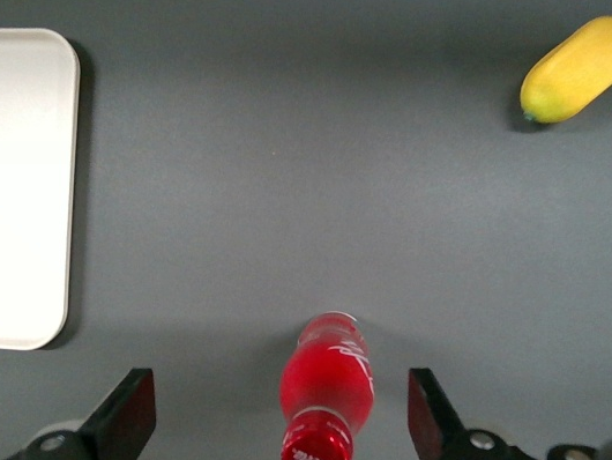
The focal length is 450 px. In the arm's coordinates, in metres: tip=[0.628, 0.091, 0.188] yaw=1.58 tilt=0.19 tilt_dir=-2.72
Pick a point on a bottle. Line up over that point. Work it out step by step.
Bottle: pixel (327, 399)
Spot straight below the gripper: (313, 302)
Error right in the image ≈ 0.015 m
Error up in the image ≈ -0.024 m
Image right, in the arm's axes = (cos(yaw), sin(yaw)) = (cos(1.58), sin(1.58)) = (-0.009, 1.000)
Image up, in the arm's axes = (-sin(yaw), cos(yaw)) = (-1.000, -0.009)
Move = error right × image right + error up × image up = 0.015 × (-0.009, 1.000) + (-0.024) × (-1.000, -0.009) = (0.024, 0.015) m
New position = tip + move = (0.628, 0.091) + (0.024, 0.015) = (0.652, 0.106) m
Distance to move = √(0.024² + 0.015²) = 0.028 m
Lined up before moving (within 0.02 m)? 0.028 ≥ 0.02, so no
